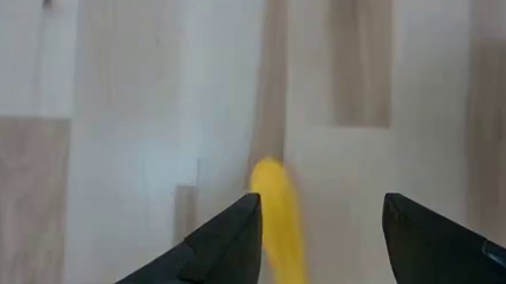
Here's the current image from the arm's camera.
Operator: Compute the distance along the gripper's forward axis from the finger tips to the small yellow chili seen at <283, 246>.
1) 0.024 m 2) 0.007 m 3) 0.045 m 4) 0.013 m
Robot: 1
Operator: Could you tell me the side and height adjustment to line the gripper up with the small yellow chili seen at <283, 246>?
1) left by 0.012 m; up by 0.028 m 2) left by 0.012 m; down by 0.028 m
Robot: 2
